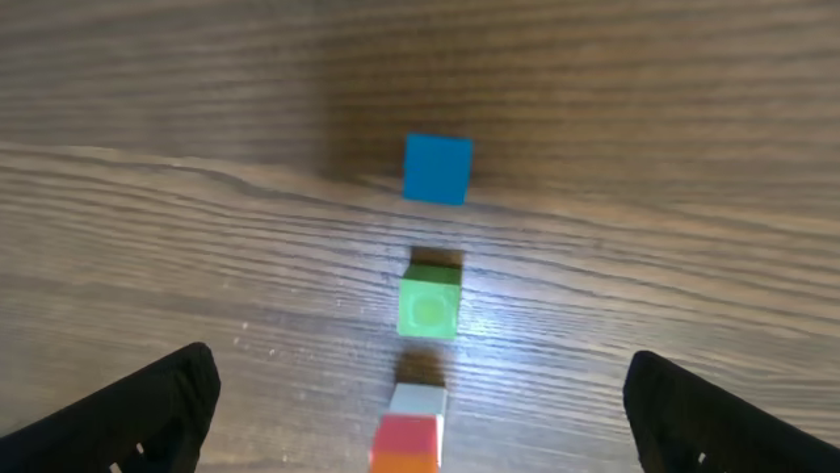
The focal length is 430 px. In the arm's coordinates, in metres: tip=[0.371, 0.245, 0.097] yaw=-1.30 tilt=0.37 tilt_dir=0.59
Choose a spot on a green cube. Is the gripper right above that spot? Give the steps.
Green cube: pixel (429, 305)
Spot straight below the gripper: (445, 284)
Error right in the picture ~ -0.006 m
Error up in the picture ~ -0.010 m
Picture right, in the arm's axes = (cos(yaw), sin(yaw)) = (cos(-1.30), sin(-1.30)) = (0.267, -0.964)
Picture up, in the arm's axes = (-sin(yaw), cos(yaw)) = (0.964, 0.267)
Move = error right * picture right + error up * picture up = -0.006 * (0.267, -0.964) + (-0.010) * (0.964, 0.267) = (-0.011, 0.003) m
Goal = tip + move = (0.371, 0.245) + (-0.011, 0.003) = (0.360, 0.248) m
Distance to move = sqrt((-0.011)**2 + 0.003**2) = 0.011 m
Lined up (within 0.02 m)? 0.011 < 0.02, so yes
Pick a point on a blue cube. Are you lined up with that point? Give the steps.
Blue cube: pixel (436, 167)
Spot straight below the gripper: (445, 284)
Error right in the picture ~ -0.005 m
Error up in the picture ~ 0.049 m
Picture right, in the arm's axes = (cos(yaw), sin(yaw)) = (cos(-1.30), sin(-1.30)) = (0.267, -0.964)
Picture up, in the arm's axes = (-sin(yaw), cos(yaw)) = (0.964, 0.267)
Move = error right * picture right + error up * picture up = -0.005 * (0.267, -0.964) + 0.049 * (0.964, 0.267) = (0.046, 0.018) m
Goal = tip + move = (0.371, 0.245) + (0.046, 0.018) = (0.417, 0.263) m
Distance to move = sqrt(0.046**2 + 0.018**2) = 0.049 m
Lined up (within 0.02 m)? 0.049 >= 0.02, so no
